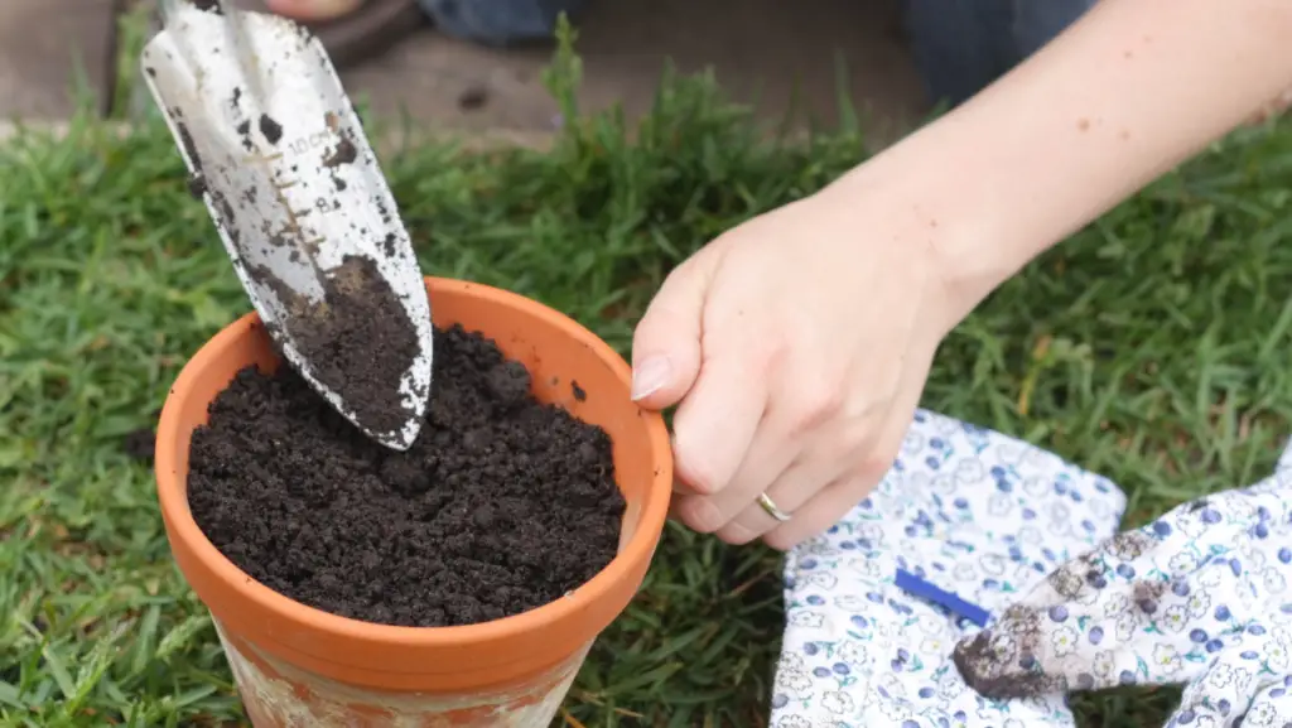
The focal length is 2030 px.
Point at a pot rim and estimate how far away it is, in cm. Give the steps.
Position in the image: (398, 632)
Edge pixels: (162, 505), (665, 505)
Apparent size = 665 − 162 = 503 px
Actual size ≈ 16.0 cm
Distance from the camera = focal length × actual size ÷ apparent size = 2030 × 16.0 ÷ 503 = 64.6 cm
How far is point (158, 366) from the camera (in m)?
0.90
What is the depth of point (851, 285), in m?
0.72
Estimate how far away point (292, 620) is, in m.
0.62
